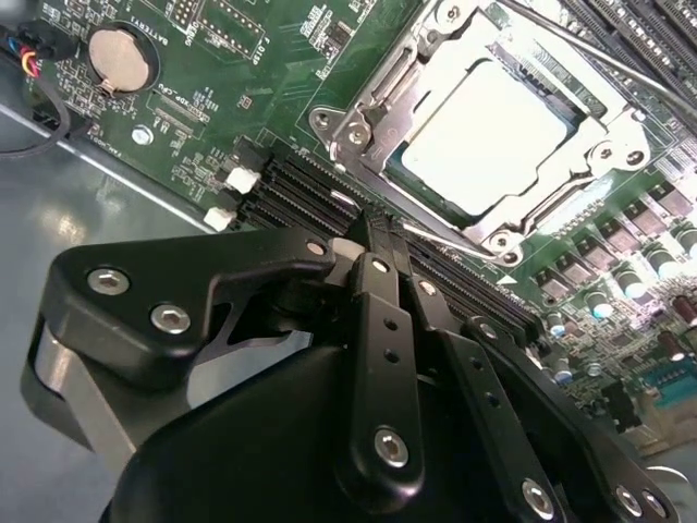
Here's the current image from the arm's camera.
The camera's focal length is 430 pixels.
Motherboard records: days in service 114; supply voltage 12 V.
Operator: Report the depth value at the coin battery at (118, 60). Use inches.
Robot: Around 5.6in.
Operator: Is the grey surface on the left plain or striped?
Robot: Plain
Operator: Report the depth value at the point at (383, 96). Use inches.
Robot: Around 5.5in.
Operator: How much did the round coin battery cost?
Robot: Can't tell from the photo.
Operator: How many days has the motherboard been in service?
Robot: The motherboard has been in service for 114 days.
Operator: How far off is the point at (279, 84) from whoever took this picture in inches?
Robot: Around 5.8in.
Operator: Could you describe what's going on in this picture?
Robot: A black robotic gripper with metal screws reaches over a green circuit board. The board has a bright processor in a metal socket frame, a row of dark memory slots, a round coin battery and many small components. A plain grey metal surface shows at the left.
